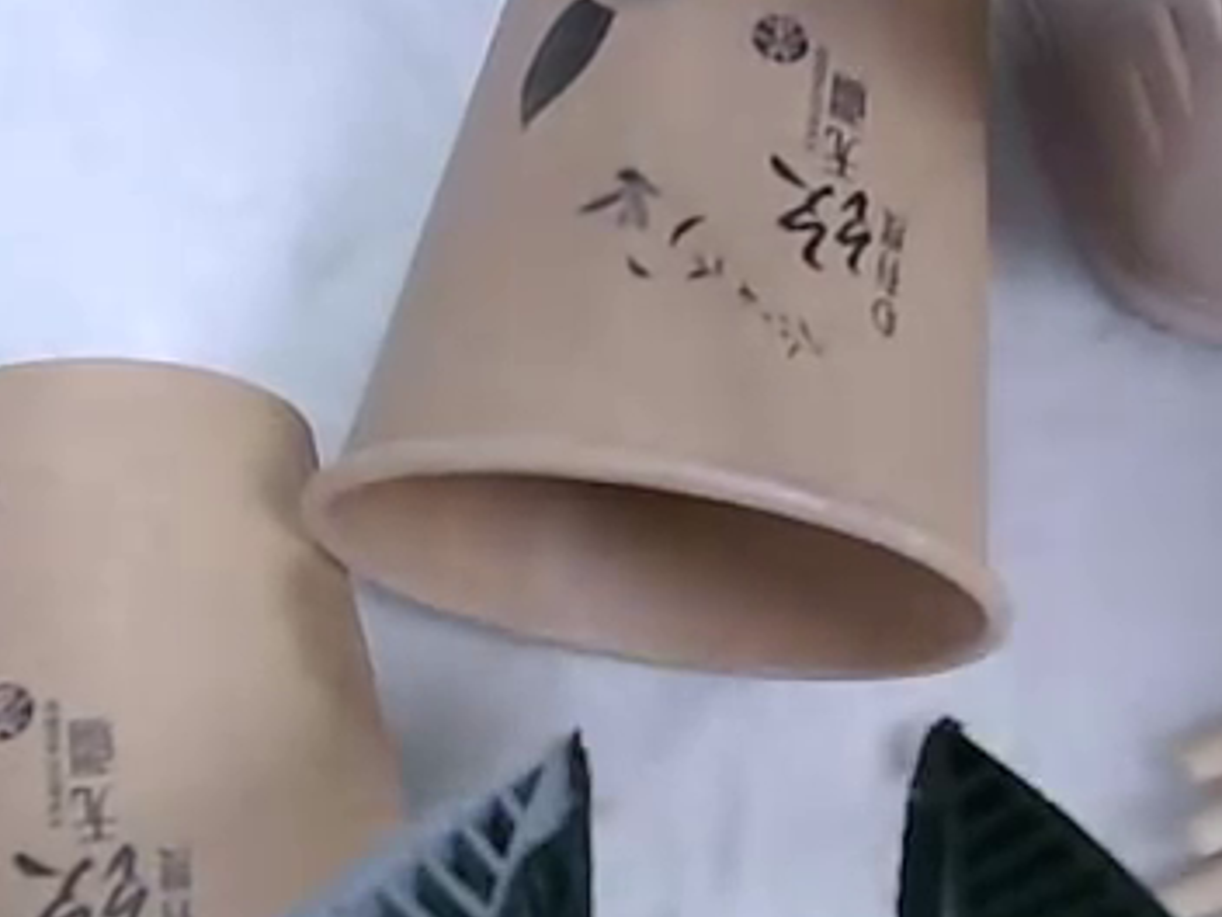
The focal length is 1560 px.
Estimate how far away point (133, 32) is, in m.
0.228
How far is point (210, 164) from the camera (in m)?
0.222
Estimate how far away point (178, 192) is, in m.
0.221
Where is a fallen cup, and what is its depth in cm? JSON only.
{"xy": [682, 269], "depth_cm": 13.9}
